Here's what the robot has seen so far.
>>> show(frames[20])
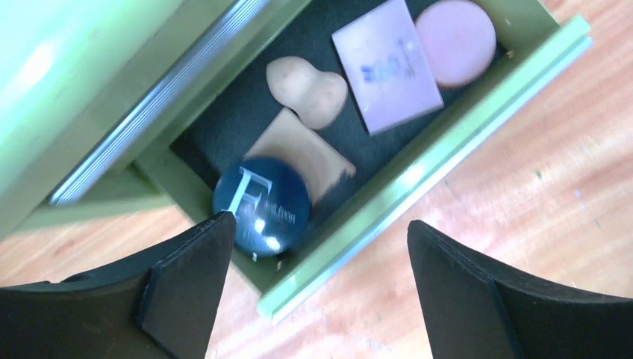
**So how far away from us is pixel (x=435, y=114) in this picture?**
roughly 0.228 m

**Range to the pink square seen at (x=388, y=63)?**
roughly 0.208 m

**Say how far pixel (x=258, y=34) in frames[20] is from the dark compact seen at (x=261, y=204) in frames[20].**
roughly 0.115 m

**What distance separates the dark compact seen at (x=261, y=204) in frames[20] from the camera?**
roughly 0.206 m

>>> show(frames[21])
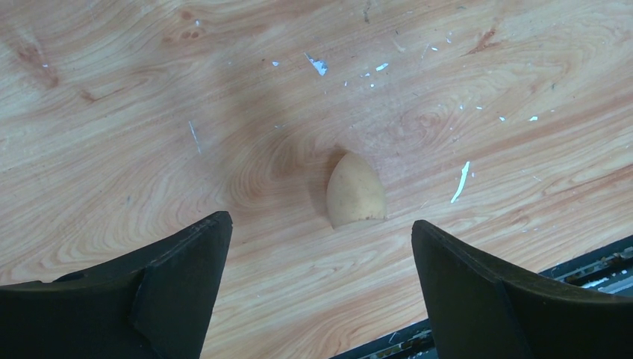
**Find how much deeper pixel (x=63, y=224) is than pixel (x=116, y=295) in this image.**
roughly 0.147 m

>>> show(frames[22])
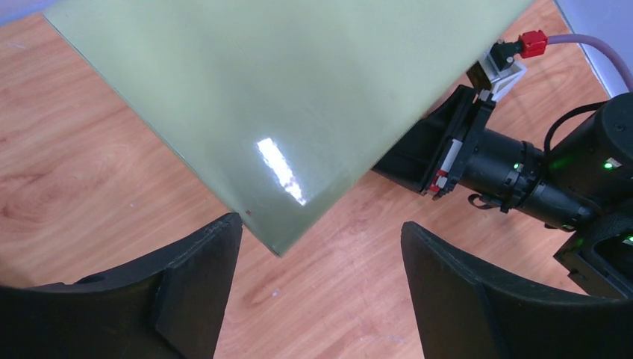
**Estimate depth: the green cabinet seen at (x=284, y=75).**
roughly 0.152 m

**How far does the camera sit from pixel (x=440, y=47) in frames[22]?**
roughly 0.181 m

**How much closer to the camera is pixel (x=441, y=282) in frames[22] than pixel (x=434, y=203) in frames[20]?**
0.149 m

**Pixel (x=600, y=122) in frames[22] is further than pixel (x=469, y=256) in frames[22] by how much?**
roughly 0.108 m

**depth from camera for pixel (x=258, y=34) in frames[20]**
roughly 0.218 m

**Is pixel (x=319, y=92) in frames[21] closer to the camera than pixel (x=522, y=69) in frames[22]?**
yep

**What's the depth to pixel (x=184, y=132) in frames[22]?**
roughly 0.139 m

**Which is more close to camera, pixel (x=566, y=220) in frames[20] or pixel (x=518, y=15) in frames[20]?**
pixel (x=518, y=15) in frames[20]

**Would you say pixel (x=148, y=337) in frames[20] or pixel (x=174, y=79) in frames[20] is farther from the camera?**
pixel (x=174, y=79) in frames[20]

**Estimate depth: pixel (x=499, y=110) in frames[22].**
roughly 0.407 m

